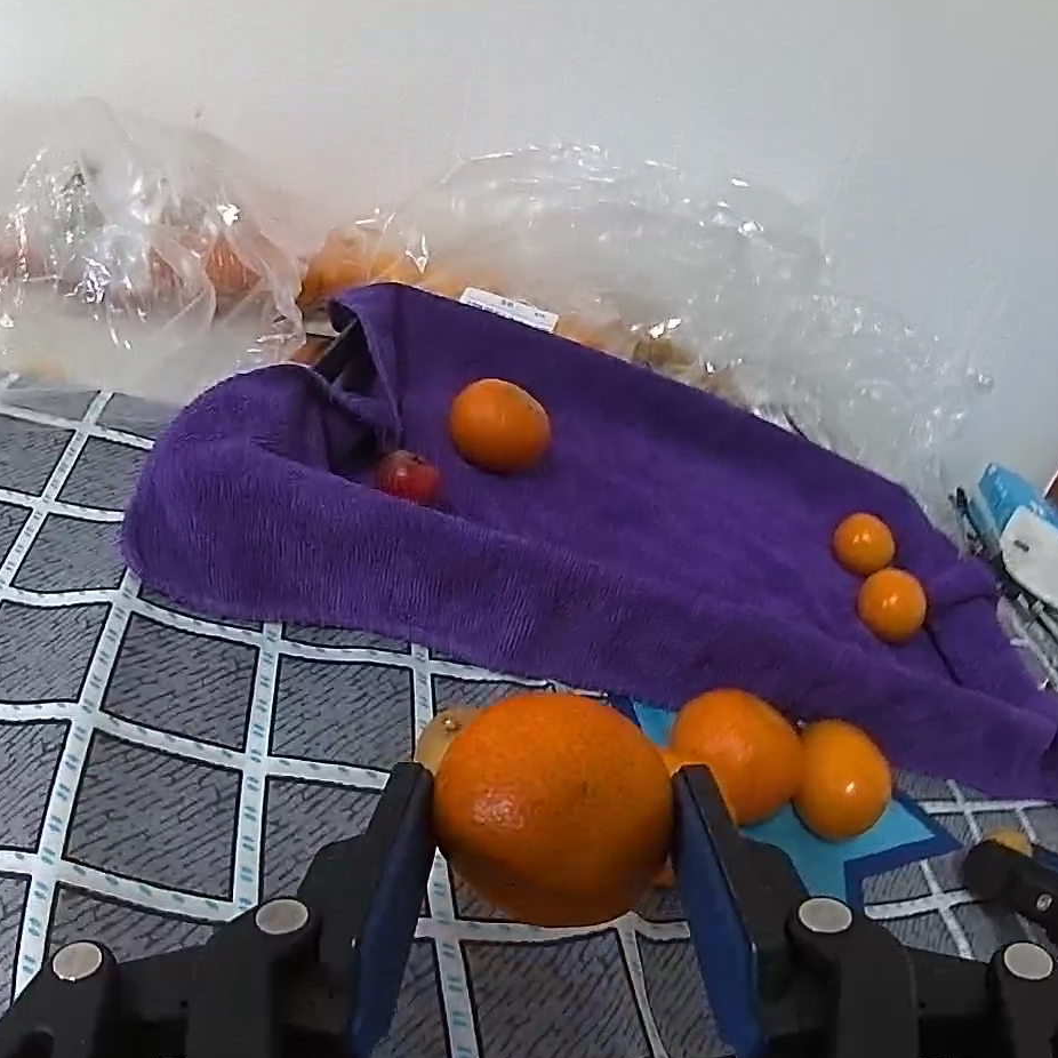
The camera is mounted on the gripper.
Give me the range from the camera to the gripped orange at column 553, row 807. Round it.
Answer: 10 cm.
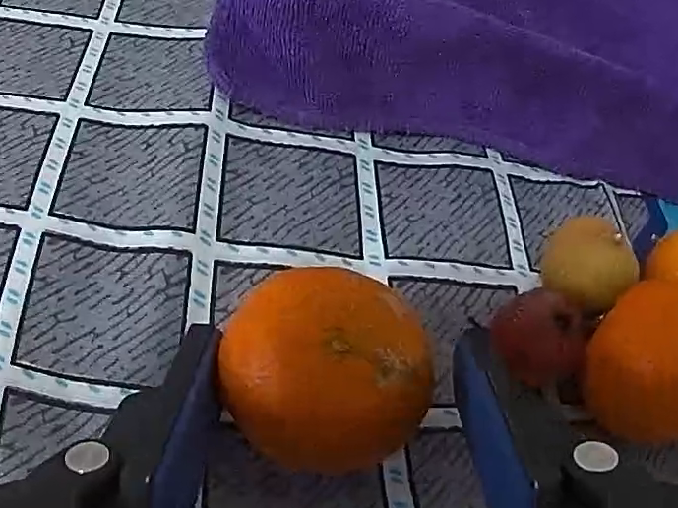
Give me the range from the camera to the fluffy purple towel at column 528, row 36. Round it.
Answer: 16 cm.
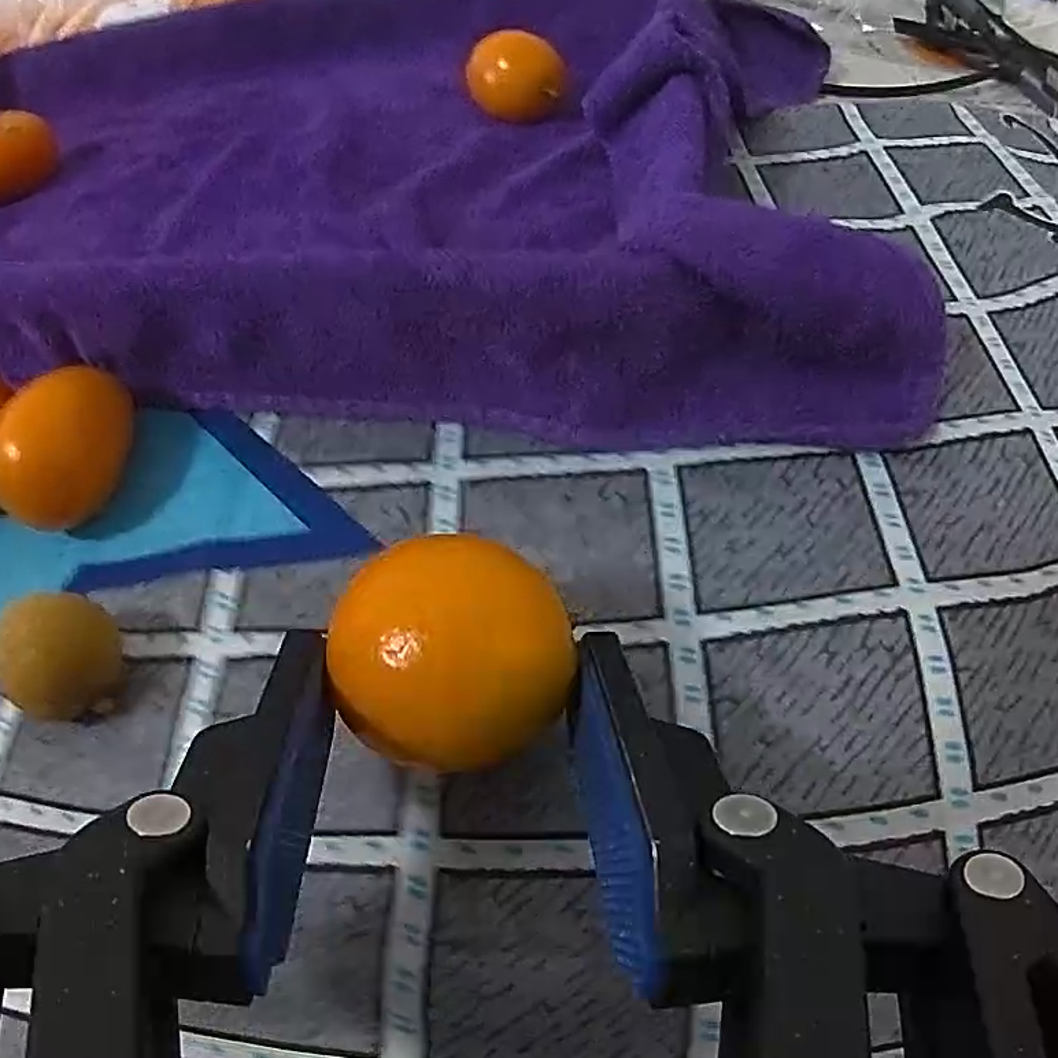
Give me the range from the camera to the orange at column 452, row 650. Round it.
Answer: 10 cm.
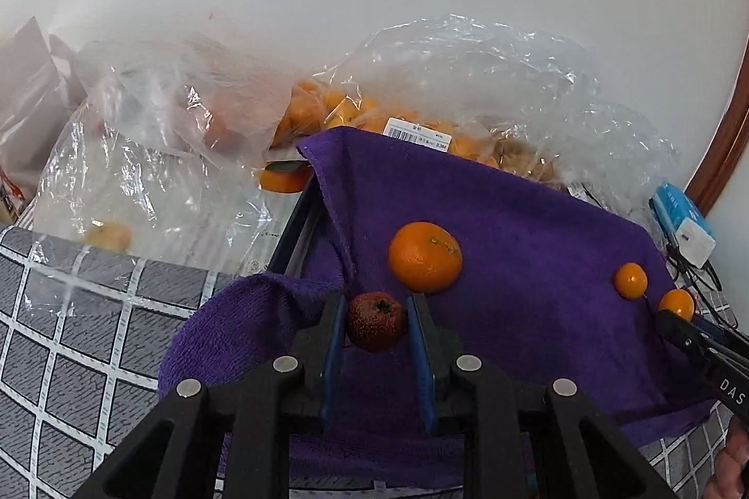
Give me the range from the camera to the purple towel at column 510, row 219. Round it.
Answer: 25 cm.
